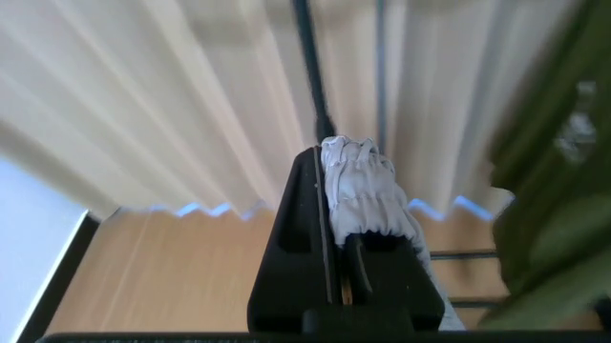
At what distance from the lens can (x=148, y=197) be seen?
4.452ft

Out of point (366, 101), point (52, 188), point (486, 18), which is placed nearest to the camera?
point (486, 18)

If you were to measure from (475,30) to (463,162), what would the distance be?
41.9 cm

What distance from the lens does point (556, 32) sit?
1.724ft

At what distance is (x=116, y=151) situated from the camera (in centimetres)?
103.3

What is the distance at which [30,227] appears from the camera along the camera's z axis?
126.3 cm

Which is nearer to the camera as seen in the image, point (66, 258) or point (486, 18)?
point (486, 18)

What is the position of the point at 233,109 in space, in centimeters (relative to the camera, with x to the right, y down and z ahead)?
(-17.4, -15.9, 78.2)

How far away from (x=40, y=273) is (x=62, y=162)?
1.761 ft

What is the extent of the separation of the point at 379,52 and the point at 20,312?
1681 mm

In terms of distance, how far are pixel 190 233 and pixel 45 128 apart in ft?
2.178

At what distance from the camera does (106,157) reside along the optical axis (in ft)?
3.574

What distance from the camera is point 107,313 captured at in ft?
4.161

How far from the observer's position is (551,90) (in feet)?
1.755

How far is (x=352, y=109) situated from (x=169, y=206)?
1.057 m

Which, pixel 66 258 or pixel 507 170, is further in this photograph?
pixel 66 258

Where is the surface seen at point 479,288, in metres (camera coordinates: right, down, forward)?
(0.587, 0.386, 1.003)

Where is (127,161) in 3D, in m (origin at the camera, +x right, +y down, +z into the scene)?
(-0.618, -0.036, 1.087)

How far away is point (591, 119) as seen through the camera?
43.6 centimetres

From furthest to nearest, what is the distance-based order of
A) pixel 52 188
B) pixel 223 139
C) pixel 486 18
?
1. pixel 52 188
2. pixel 223 139
3. pixel 486 18

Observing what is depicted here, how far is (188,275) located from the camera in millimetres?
1273

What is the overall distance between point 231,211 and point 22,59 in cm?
87.6

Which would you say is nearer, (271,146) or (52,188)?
(271,146)
